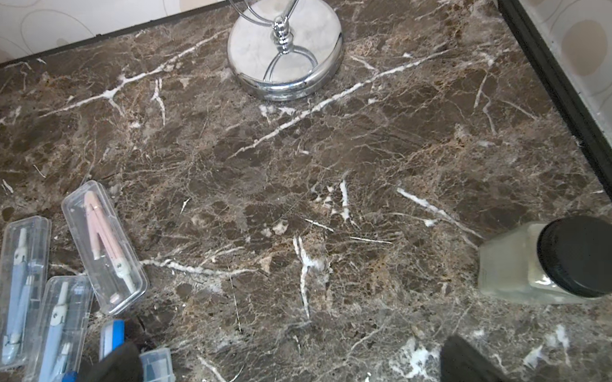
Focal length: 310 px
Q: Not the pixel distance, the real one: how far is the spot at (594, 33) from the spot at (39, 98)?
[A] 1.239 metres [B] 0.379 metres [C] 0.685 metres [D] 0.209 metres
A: C
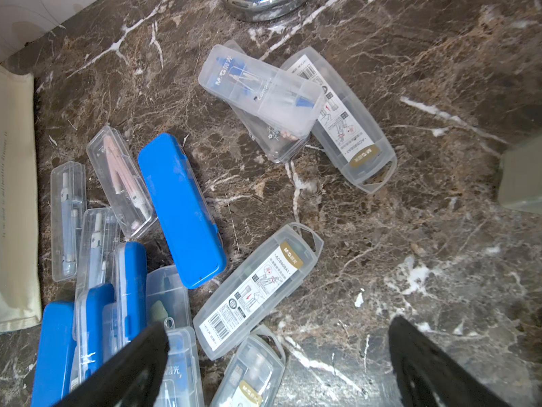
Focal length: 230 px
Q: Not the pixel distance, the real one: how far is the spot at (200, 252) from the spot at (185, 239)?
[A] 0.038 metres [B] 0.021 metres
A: B
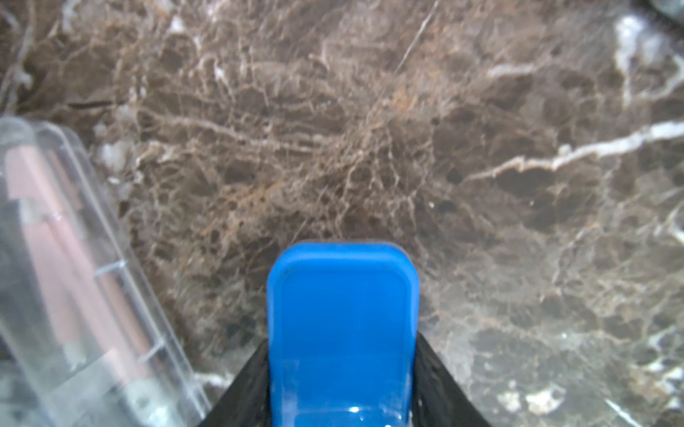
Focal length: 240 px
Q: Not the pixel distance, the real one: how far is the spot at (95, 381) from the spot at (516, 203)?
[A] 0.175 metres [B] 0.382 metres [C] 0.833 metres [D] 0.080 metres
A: A
